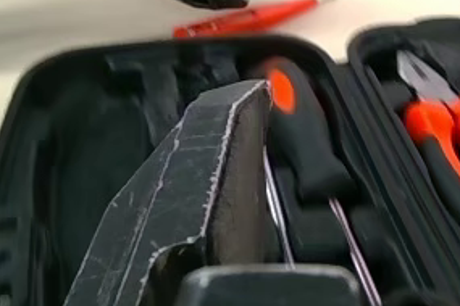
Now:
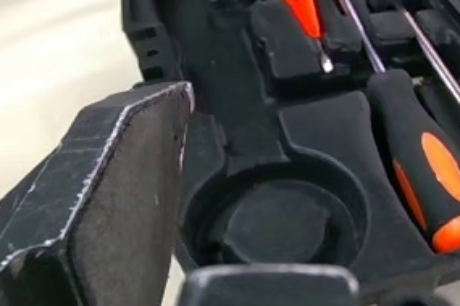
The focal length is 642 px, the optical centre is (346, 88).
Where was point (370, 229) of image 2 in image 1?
out of view
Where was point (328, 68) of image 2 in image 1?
hidden
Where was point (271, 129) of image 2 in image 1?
out of view
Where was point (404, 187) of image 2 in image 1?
out of view
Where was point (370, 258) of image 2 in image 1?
out of view
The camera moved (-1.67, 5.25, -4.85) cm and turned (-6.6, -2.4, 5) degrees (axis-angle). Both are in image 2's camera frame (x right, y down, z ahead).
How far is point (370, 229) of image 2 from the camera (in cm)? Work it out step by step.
In image 1: out of view, so can't triangulate
Estimated depth ≈ 20.4 cm
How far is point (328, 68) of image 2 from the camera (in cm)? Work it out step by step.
In image 1: hidden, so can't triangulate
Estimated depth ≈ 27.2 cm
